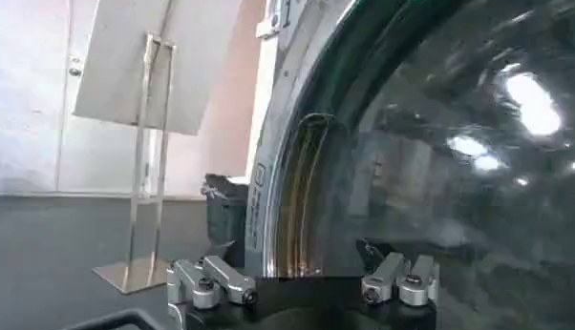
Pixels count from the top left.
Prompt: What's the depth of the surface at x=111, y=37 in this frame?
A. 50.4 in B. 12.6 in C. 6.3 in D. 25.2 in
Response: A

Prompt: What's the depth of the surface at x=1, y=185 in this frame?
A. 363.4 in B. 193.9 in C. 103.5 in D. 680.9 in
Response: C

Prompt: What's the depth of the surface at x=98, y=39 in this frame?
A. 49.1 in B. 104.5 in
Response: A

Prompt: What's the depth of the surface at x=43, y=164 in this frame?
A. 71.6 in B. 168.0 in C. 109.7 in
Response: C

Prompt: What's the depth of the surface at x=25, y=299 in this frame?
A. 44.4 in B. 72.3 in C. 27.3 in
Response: A

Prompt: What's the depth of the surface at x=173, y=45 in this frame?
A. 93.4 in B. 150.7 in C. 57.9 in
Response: C

